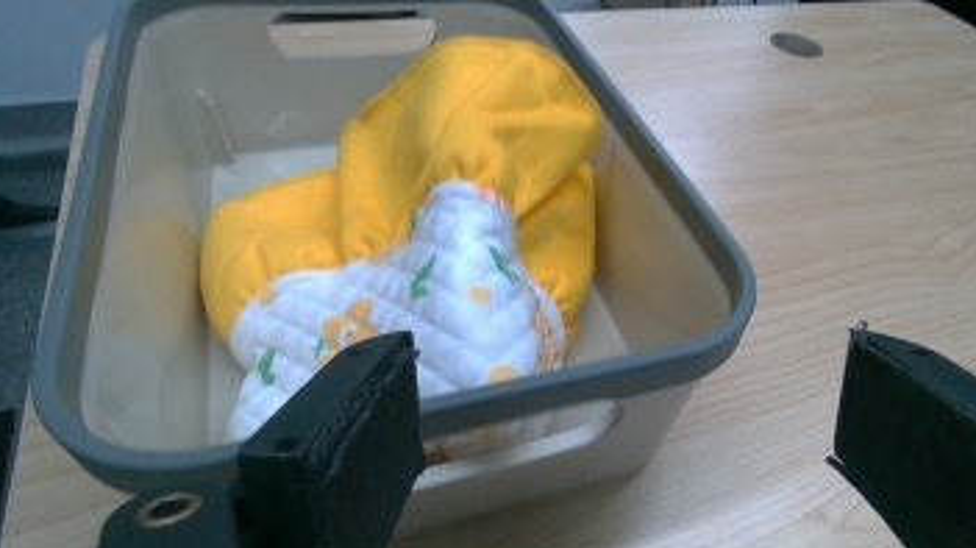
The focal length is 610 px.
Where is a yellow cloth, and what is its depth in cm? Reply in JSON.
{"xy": [482, 118], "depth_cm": 21.1}
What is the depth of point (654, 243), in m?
0.241
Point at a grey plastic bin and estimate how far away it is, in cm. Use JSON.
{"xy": [221, 107], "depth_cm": 31.3}
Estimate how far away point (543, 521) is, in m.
0.224
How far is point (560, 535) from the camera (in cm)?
22.1
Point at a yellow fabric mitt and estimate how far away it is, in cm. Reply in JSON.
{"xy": [429, 240], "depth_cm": 19.8}
